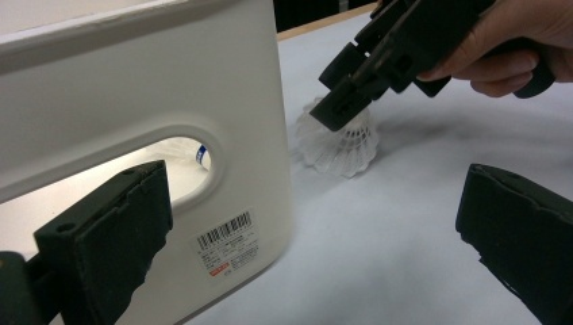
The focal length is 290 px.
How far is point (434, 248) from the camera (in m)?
0.177
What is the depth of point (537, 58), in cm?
16.6
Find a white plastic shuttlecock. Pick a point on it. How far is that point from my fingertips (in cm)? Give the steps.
Where the fingertips would meet: pixel (311, 182), depth ≈ 11.4 cm
White plastic shuttlecock: pixel (339, 152), depth ≈ 25.4 cm
Ahead = object depth − fingertip depth = 25.4 − 11.4 = 14.0 cm
Right of the fingertips ≈ 3.6 cm
Down from the fingertips ≈ -1.6 cm
Straight-line distance = √(ahead² + right² + down²) = √(14.0² + 3.6² + (-1.6)²) = 14.5 cm
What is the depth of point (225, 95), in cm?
9.7
